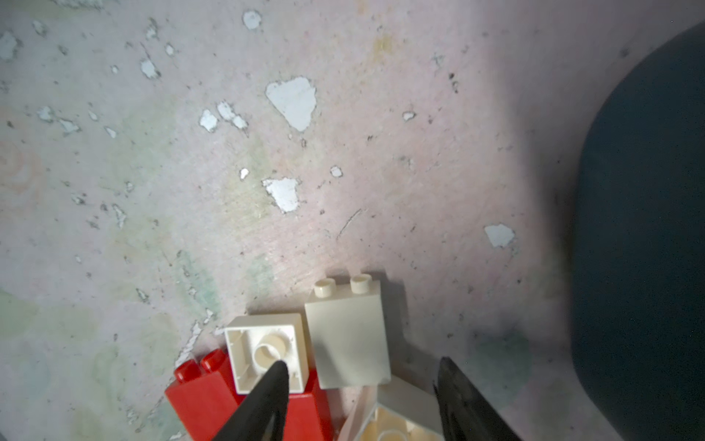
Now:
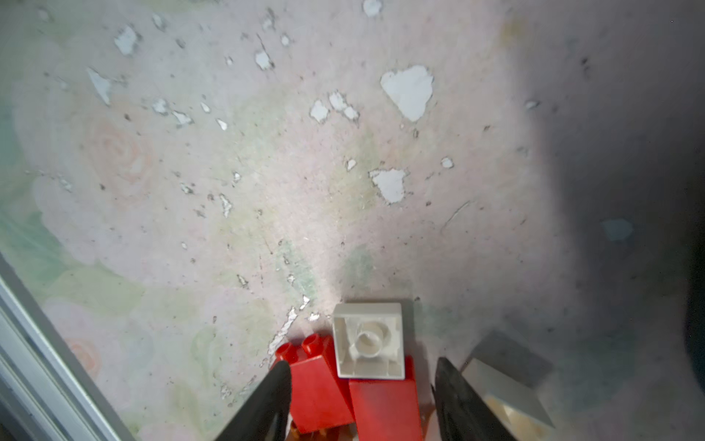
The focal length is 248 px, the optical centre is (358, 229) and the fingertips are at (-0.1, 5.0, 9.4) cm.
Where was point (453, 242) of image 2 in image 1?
[349, 250]
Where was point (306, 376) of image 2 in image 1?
[202, 394]
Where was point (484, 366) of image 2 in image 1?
[387, 378]
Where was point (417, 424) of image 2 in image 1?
[322, 439]
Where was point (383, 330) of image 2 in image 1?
[285, 342]
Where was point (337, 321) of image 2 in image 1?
[232, 334]
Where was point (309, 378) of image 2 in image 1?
[206, 396]
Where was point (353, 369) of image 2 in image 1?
[254, 384]
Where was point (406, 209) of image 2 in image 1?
[301, 218]
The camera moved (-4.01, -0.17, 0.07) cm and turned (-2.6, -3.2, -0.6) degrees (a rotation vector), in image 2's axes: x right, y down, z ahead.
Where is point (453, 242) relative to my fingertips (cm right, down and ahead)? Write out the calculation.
Match in image 1: (349, 250)
Lens distortion: small
With the camera's turn undone = (349, 250) rotated by (2.6, 3.2, 0.6) degrees = (363, 239)
Parallax in x = 363 - 453 = -90 px
Pixels from centre = 363 - 358 = 5 px
Depth = (focal length * move right - pixels from centre * move ahead) / parallax = (248 * (-4.01) - 5 * 0.07) / (-90) = (-994.48 - 0.35) / (-90) = -994.83 / (-90) = 11.1 cm
Right of the camera = (x - centre x) * depth / focal length = (453 - 358) * 11.1 / 248 = 4.3 cm
Down from the camera = (y - centre y) * depth / focal length = (242 - 229) * 11.1 / 248 = 0.6 cm
From the fingertips = (right, down, depth) - fingertips = (4.3, 0.6, 11.1) - (-0.1, 5.0, 9.4) = (4.4, -4.4, 1.7) cm
If I closed now, would that point be between the fingertips? no
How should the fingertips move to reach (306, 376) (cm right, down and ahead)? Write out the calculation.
Match in image 1: (202, 394)
Lens distortion: small
With the camera's turn undone = (202, 394) rotated by (2.6, 3.2, 0.6) degrees = (223, 372)
Parallax in x = 223 - 306 = -83 px
Pixels from centre = 223 - 358 = -135 px
Depth = (focal length * move right - pixels from centre * move ahead) / parallax = (248 * (-4.01) - (-135) * 0.07) / (-83) = (-994.48 - (-9.45)) / (-83) = -985.03 / (-83) = 11.9 cm
Right of the camera ~ -2.5 cm
Down from the camera ~ 6.5 cm
From the fingertips = (right, down, depth) - fingertips = (-2.5, 6.5, 11.9) - (-0.1, 5.0, 9.4) = (-2.4, 1.5, 2.5) cm
If I closed now, would that point be between the fingertips? no
